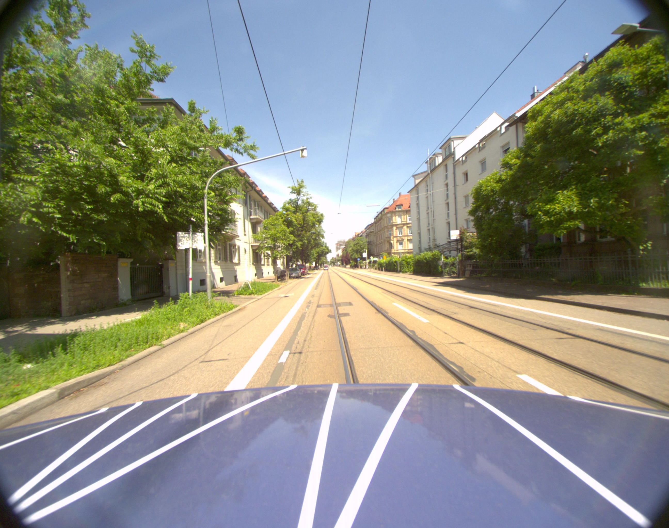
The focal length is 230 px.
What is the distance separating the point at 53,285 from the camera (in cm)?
816

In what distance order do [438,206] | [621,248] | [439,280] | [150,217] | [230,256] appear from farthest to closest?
[438,206] → [230,256] → [439,280] → [621,248] → [150,217]

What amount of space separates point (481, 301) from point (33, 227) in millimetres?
13840

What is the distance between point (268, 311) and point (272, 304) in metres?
1.67

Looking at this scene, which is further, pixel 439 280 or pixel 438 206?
pixel 438 206

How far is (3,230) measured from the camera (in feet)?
20.1

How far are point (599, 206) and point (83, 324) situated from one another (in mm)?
18339

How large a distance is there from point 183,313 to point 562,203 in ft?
45.0

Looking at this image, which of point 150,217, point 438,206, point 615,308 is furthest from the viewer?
point 438,206

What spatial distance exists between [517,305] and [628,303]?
9.86ft

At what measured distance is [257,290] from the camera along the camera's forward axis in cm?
1403

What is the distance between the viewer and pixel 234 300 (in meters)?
12.3

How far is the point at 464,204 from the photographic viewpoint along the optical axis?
28.7 metres

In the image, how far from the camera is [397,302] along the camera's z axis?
9421mm

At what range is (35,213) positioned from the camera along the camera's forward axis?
6072 millimetres

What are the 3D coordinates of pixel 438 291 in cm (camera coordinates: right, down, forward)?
(555, 133, 1268)

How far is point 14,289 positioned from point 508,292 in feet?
64.5

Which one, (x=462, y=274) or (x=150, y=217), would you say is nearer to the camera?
(x=150, y=217)

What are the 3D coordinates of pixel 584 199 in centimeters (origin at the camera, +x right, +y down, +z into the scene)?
(893, -241, 844)

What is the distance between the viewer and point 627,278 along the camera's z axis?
917cm

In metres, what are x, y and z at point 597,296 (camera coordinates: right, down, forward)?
(9.84, 1.11, 8.84)

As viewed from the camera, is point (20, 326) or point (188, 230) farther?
point (188, 230)

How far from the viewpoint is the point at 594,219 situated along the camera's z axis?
331 inches
